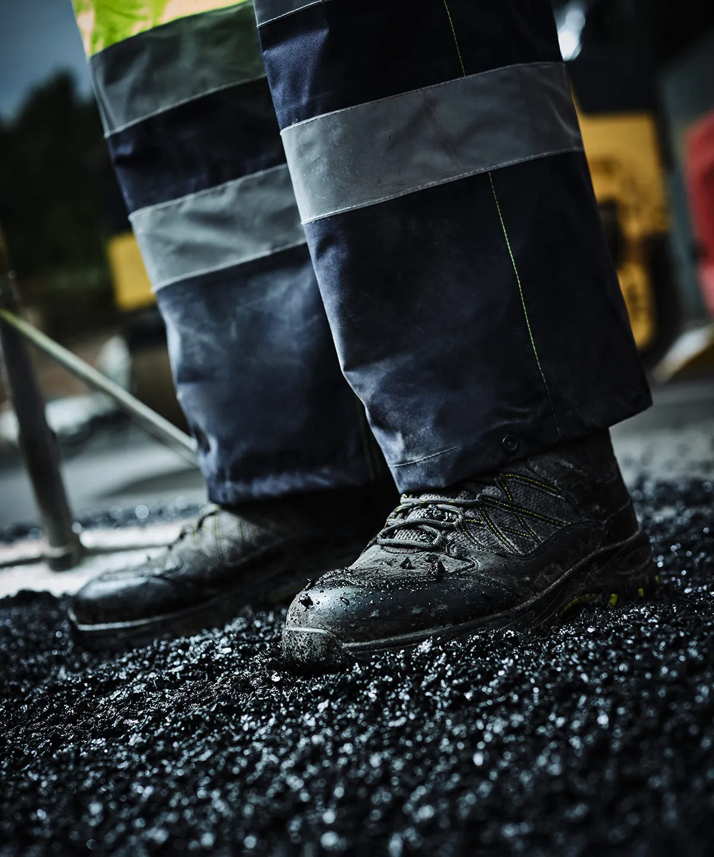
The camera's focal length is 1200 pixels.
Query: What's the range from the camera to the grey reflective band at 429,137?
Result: 36.8 inches
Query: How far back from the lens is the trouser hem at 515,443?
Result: 37.4 inches
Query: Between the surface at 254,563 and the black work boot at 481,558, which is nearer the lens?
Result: The black work boot at 481,558
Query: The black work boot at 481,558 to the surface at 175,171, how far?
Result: 20.0 inches
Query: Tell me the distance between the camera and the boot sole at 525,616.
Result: 36.8 inches
